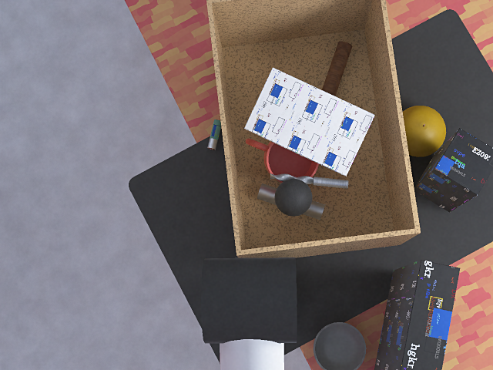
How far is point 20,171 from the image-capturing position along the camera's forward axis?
2137 millimetres

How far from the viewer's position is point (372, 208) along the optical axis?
1435 mm

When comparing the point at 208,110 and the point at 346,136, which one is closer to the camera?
the point at 346,136

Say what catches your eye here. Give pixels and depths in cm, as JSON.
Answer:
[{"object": "battery", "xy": [214, 135], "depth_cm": 145.3}, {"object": "box", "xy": [309, 122], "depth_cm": 127.2}]

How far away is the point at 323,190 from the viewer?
1.44 m

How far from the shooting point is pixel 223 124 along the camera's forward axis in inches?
49.01

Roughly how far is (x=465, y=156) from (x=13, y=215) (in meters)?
1.26

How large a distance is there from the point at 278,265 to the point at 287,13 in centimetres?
61.2

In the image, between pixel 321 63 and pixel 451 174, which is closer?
pixel 451 174

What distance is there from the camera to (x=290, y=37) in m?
1.48

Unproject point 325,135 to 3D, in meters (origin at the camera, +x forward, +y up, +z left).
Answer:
(1.271, 0.073, -0.116)

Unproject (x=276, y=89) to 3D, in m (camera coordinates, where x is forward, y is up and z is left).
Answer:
(1.274, 0.141, -0.045)

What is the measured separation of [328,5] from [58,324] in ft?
3.68

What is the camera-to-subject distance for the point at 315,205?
141.5cm

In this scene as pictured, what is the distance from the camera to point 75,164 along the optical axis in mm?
2134

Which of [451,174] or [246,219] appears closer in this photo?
[451,174]

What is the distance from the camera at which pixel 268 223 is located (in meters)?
1.44

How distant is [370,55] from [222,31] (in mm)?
252
